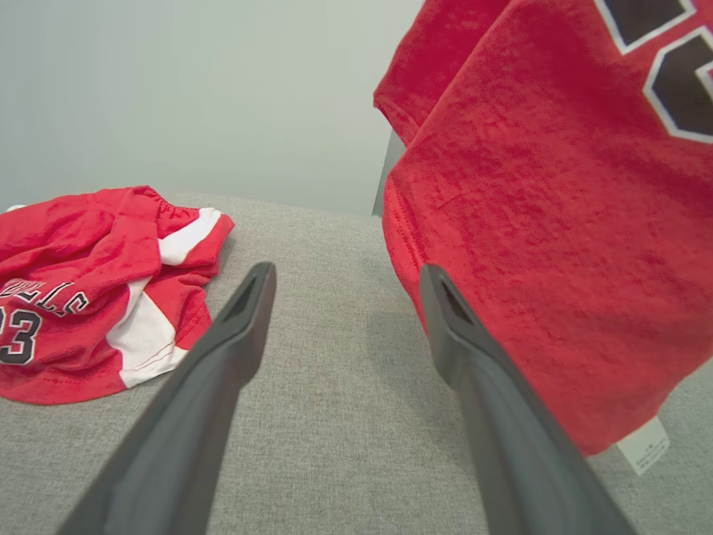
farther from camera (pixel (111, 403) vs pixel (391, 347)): Pixel (391, 347).
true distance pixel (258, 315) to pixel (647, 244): 16.6 cm.
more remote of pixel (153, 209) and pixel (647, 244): Pixel (153, 209).
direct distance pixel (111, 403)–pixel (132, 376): 1.7 cm.
